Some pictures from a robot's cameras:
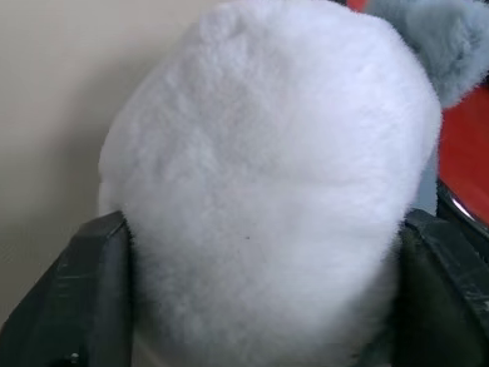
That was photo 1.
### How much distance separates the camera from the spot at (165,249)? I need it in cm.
Around 8.1 cm.

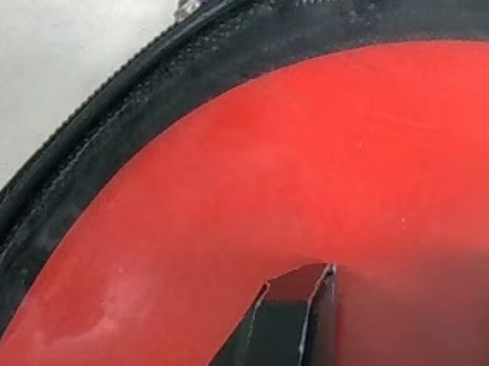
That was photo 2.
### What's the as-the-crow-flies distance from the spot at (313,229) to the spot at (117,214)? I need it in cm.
Roughly 3.0 cm in a straight line.

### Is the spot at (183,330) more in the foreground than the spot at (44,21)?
yes

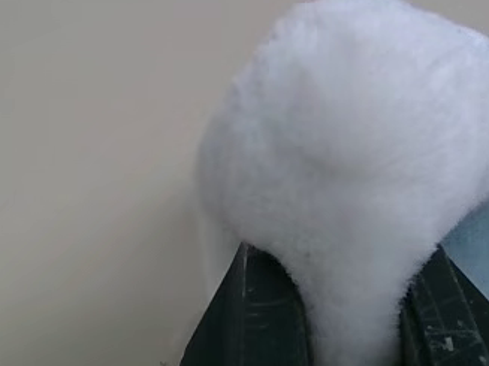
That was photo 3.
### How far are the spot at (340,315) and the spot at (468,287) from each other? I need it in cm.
Just about 1.6 cm.

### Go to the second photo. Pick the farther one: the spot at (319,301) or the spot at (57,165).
The spot at (57,165) sits farther back.

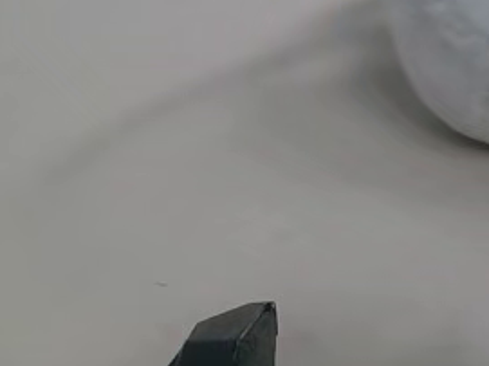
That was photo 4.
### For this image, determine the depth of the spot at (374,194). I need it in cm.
About 18.3 cm.

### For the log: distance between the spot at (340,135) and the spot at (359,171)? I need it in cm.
Roughly 1.6 cm in a straight line.

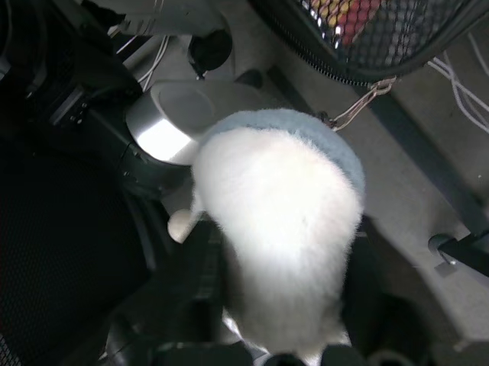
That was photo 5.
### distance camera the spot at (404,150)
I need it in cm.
Estimated at 70.8 cm.

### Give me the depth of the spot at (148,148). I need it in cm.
Maybe 24.8 cm.

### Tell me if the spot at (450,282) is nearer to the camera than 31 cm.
no

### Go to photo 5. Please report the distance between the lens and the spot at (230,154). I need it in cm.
About 7.8 cm from the camera.

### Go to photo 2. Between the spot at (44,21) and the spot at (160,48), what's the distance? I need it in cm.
Somewhere around 4.4 cm.

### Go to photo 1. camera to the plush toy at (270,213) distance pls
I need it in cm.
7.7 cm from the camera.

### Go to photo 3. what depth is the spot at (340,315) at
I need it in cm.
It's about 6.9 cm away.

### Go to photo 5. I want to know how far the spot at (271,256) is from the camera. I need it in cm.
The depth is 7.1 cm.

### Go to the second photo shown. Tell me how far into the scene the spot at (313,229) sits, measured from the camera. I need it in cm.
Roughly 10.9 cm from the viewpoint.

